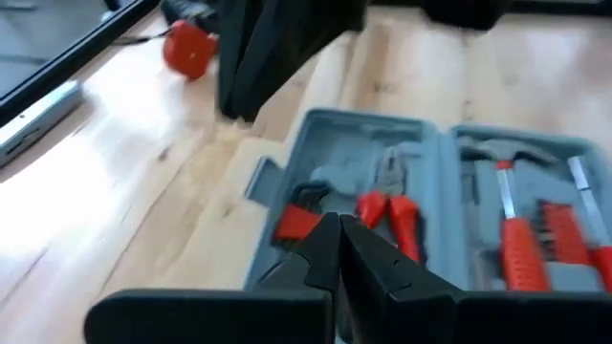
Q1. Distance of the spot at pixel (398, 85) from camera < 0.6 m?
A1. Yes.

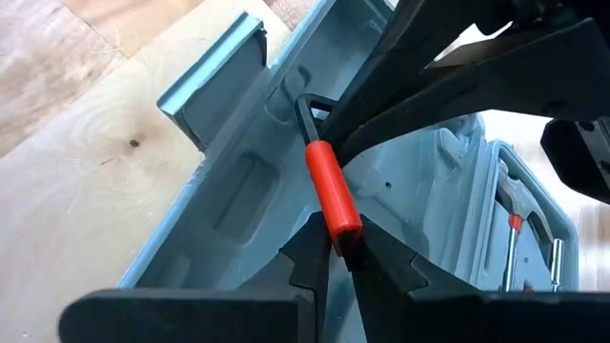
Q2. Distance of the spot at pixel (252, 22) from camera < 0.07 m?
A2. No.

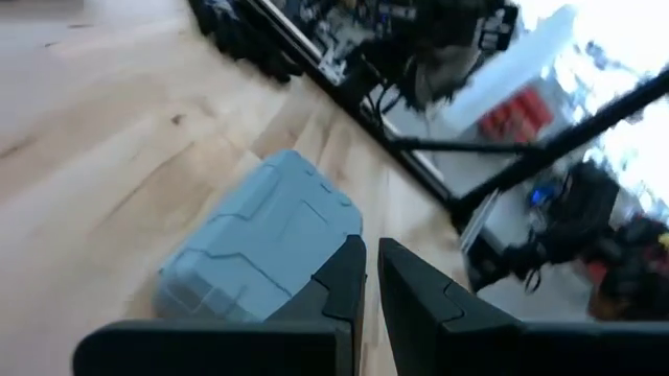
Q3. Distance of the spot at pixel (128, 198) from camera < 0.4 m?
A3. Yes.

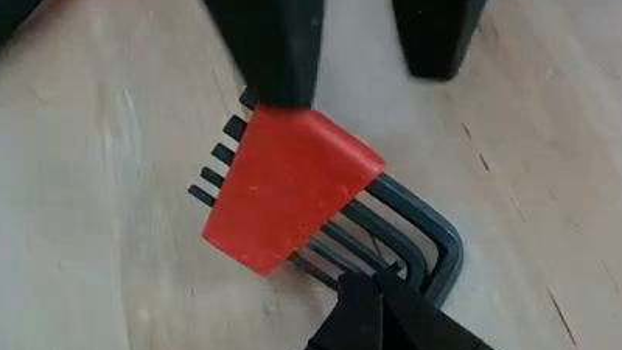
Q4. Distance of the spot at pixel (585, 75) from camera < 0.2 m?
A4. Yes.

